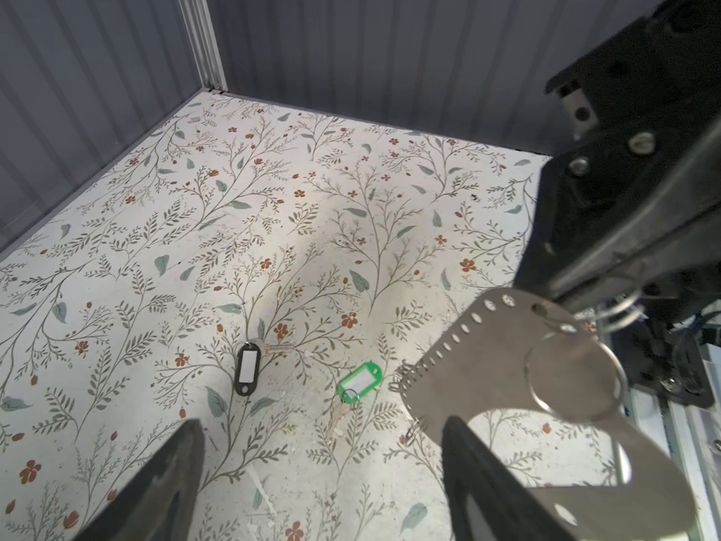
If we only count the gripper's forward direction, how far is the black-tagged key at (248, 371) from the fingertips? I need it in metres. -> approximately 0.183 metres
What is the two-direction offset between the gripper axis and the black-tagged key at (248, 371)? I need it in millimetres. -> 69 millimetres left and 164 millimetres down
